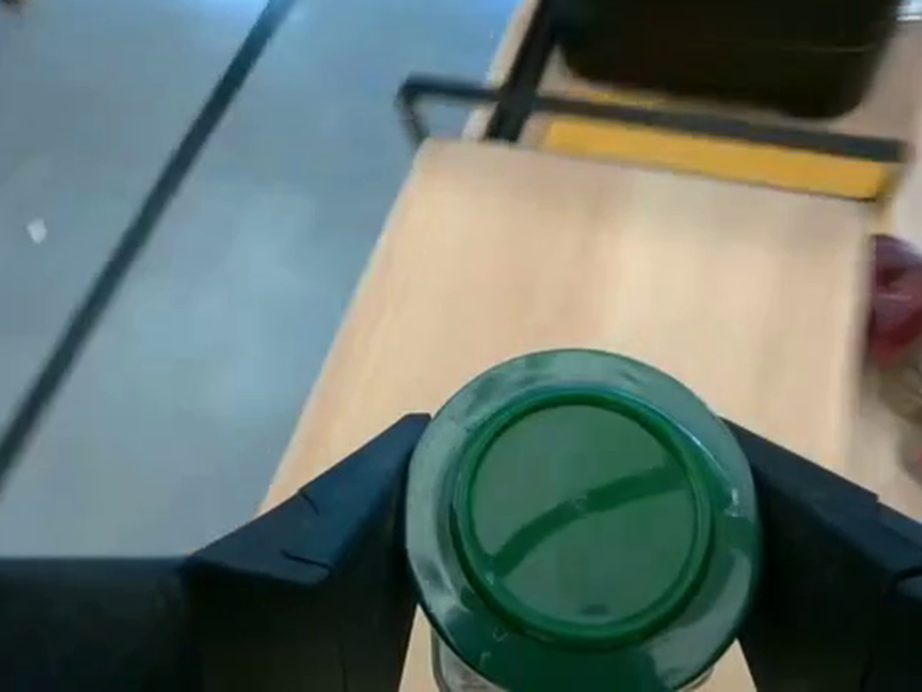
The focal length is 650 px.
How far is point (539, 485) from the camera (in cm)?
7.9
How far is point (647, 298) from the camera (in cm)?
25.7
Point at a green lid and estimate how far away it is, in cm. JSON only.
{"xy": [452, 571], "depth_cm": 7.6}
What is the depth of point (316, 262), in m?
1.434
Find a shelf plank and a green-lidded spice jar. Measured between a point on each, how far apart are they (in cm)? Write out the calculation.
Shelf plank: at (655, 274), depth ≈ 26.2 cm
Green-lidded spice jar: at (583, 503), depth ≈ 7.8 cm
Offset across the image ≈ 7.1 cm
Depth offset = 26.2 - 7.8 = 18.4 cm
Total distance = √(offset across the image² + depth offset²) = √(7.1² + 18.4²) = 19.7 cm
